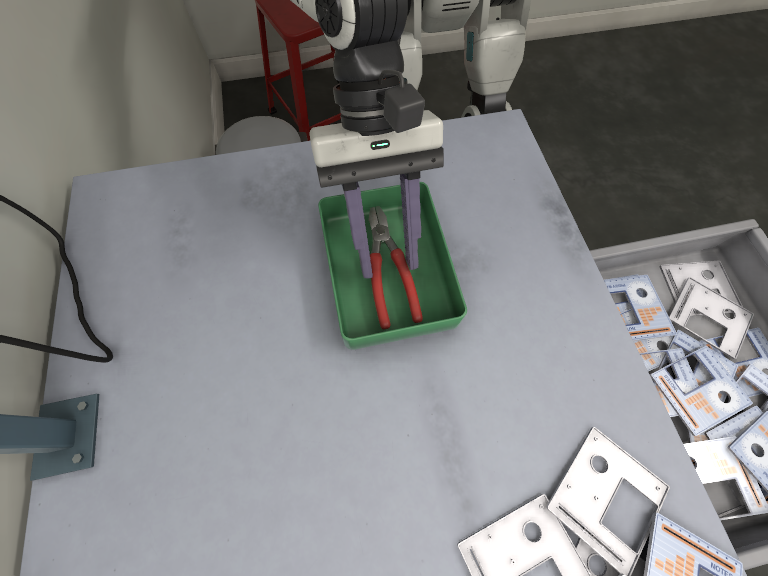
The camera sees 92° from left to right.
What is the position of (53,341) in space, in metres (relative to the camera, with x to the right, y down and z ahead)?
(-0.412, 0.067, 0.460)

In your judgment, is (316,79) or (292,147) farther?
(316,79)

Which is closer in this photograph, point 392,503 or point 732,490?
point 392,503

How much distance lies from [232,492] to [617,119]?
77.89 inches

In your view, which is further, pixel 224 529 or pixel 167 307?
pixel 167 307

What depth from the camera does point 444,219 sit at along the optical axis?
538 mm

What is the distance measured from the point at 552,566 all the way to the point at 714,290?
0.540 m

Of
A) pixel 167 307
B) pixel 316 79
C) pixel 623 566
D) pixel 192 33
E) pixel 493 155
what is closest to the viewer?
pixel 623 566

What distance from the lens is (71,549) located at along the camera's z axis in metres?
0.378

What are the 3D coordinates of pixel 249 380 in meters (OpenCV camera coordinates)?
(-0.162, 0.112, 0.445)

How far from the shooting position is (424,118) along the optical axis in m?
0.360

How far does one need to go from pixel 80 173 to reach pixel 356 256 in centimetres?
51.1

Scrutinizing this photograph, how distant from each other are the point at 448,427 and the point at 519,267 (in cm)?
23.5

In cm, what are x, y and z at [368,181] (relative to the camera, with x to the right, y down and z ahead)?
(-2.4, -16.2, 56.2)

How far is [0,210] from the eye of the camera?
0.461 m

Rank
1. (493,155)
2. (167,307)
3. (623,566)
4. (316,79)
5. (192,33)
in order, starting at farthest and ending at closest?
1. (316,79)
2. (192,33)
3. (493,155)
4. (167,307)
5. (623,566)

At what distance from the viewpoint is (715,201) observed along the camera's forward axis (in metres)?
1.473

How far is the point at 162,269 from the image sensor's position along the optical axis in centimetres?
50.1

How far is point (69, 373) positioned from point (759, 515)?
2.990ft

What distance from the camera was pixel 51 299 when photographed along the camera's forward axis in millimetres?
513

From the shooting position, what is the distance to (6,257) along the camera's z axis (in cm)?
45.6

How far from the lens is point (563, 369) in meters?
0.456

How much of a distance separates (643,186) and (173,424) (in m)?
1.775
